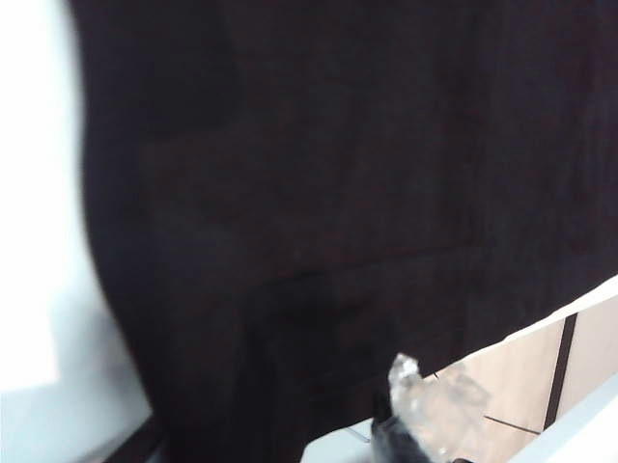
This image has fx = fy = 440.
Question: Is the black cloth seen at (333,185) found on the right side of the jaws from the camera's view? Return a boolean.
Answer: True

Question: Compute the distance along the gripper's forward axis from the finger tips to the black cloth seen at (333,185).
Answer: Only counting the approach direction, the black cloth seen at (333,185) is forward of the fingertip plane by 4.5 cm.

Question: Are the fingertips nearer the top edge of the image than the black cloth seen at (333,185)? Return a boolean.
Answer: False.

